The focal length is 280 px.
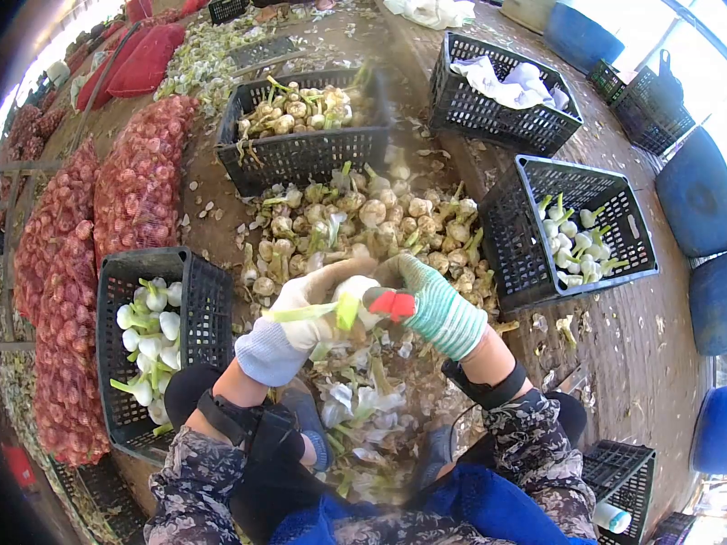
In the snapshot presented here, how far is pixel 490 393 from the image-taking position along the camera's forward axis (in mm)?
243

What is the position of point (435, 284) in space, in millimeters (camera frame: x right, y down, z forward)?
(67, 11, 257)

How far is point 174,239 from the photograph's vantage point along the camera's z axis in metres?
0.701

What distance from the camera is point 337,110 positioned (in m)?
0.584

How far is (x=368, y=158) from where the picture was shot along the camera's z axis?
0.696m

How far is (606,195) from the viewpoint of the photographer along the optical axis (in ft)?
1.888

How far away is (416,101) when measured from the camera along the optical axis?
3.060ft

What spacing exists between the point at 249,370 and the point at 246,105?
31.61 inches

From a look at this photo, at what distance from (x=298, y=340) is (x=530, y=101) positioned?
746 millimetres

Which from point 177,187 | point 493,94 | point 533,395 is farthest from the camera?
point 177,187

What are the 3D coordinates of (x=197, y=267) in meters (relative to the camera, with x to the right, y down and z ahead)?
(-0.326, -0.011, 0.479)

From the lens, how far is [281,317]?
20.7 centimetres

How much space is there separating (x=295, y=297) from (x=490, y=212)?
0.548 m

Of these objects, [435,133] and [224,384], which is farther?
[435,133]

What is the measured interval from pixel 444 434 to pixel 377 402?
18.1 cm

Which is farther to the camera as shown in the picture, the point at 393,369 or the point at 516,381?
the point at 393,369

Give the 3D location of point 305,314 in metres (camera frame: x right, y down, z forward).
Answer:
(-0.044, 0.032, 0.209)

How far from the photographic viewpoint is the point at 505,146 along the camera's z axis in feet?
2.444

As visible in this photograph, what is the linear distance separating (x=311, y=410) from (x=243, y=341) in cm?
40.0

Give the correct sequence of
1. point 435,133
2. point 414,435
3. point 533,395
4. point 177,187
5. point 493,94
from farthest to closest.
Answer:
point 435,133, point 177,187, point 414,435, point 493,94, point 533,395

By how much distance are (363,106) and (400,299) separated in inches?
26.76

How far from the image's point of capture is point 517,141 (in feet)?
2.388

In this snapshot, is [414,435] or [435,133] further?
[435,133]
